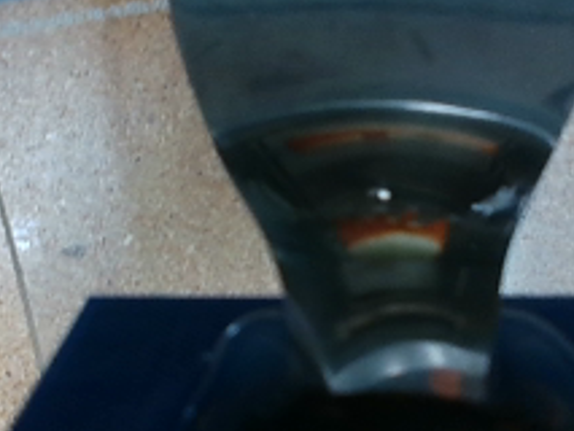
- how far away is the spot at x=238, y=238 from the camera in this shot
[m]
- approx. 0.244 meters
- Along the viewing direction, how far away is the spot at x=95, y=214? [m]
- approx. 0.243 meters
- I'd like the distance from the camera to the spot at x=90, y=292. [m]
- approx. 0.245 meters
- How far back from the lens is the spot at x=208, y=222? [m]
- approx. 0.244 meters
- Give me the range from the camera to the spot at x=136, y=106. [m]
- approx. 0.238 meters
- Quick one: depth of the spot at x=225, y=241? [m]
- approx. 0.245 meters
